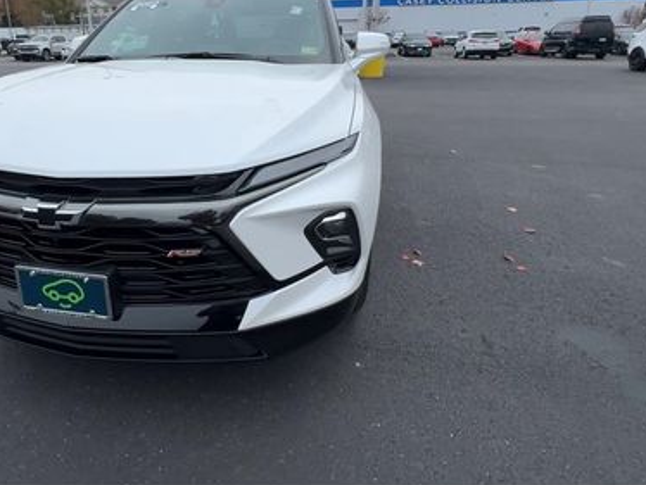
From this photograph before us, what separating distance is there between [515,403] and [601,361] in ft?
1.81

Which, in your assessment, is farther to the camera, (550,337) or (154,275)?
(550,337)

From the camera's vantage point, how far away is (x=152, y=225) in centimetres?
142

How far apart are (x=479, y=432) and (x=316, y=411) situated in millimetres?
580

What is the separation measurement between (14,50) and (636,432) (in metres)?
34.8

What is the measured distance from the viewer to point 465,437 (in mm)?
1977

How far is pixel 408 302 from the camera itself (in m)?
2.77

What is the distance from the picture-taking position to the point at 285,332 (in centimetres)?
166

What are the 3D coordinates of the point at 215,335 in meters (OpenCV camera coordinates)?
(-0.35, 0.29, 1.57)

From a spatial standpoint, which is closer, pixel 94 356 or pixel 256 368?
pixel 94 356

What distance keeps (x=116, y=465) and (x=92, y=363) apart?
0.54m

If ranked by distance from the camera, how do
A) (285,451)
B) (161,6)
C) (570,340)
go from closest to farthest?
1. (285,451)
2. (570,340)
3. (161,6)

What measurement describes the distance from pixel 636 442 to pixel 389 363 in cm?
85

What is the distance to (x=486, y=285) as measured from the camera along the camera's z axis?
3.01 metres

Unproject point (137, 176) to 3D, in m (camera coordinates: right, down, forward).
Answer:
(-0.55, -0.19, 1.39)

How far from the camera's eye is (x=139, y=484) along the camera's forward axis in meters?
1.66

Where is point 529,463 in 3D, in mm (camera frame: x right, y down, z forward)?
(663, 719, 1898)

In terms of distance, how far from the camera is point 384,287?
289 cm

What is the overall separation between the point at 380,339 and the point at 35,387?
153cm

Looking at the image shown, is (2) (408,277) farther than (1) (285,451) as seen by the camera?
Yes

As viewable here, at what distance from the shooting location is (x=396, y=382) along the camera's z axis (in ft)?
7.25

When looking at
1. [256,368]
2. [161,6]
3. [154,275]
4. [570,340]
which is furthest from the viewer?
[161,6]

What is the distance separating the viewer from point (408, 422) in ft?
6.62
